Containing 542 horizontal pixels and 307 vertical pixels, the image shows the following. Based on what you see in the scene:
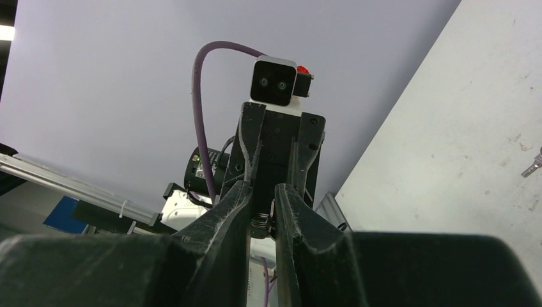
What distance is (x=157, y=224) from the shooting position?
0.530 m

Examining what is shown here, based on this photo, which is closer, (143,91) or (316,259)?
(316,259)

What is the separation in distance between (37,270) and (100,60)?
0.795 metres

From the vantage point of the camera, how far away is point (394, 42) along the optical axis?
2.310 ft

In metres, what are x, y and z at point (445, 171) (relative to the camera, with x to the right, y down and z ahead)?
(0.312, 0.032, 0.486)

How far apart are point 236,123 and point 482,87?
1.767ft

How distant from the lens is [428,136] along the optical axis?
0.561 meters

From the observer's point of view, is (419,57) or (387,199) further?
(419,57)

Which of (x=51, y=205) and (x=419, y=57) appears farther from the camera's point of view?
(x=51, y=205)

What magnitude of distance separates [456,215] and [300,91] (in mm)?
342

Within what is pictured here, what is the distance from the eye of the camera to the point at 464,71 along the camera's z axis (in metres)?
0.539

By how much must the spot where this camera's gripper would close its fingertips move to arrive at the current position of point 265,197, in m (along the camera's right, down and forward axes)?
(0.000, 0.018, 0.078)

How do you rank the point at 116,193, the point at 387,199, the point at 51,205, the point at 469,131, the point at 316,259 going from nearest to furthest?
the point at 316,259, the point at 469,131, the point at 387,199, the point at 116,193, the point at 51,205

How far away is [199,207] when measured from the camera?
0.468 m

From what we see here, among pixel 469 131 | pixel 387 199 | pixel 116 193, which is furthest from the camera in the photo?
pixel 116 193

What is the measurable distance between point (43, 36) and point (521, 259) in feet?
3.248

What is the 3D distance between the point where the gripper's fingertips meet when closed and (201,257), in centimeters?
10.5

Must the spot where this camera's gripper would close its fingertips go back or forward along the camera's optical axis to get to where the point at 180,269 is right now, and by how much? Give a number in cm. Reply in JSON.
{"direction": "back", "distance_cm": 11.2}

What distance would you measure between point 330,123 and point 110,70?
1.925 feet

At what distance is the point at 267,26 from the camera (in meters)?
0.674

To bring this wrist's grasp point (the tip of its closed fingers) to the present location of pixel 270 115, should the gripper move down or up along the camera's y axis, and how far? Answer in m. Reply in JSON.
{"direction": "up", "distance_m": 0.053}

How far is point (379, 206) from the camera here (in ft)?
2.005

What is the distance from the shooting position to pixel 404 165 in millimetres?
593

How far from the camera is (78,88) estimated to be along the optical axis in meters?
0.700

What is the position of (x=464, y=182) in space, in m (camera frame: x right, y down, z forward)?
(0.315, 0.048, 0.442)

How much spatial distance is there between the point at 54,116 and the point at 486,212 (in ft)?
3.136

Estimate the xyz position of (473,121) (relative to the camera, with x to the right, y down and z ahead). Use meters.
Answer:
(0.354, -0.055, 0.475)
